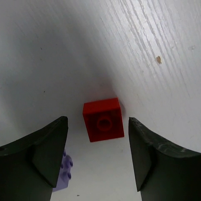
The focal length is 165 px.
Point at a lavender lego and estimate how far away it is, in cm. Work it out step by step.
Pixel: (66, 172)
Edge pixels: (60, 189), (69, 156)
Apparent span = √((69 − 60)² + (189 − 156)²) = 34 px
Real span ≈ 3.5 cm
Distance from the camera = focal length × real span / apparent span = 165 × 3.5 / 34 = 17.0 cm
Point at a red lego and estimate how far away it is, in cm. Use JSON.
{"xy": [103, 119], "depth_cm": 14.3}
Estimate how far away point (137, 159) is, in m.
0.107
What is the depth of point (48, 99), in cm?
15.3
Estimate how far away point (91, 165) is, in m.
0.194
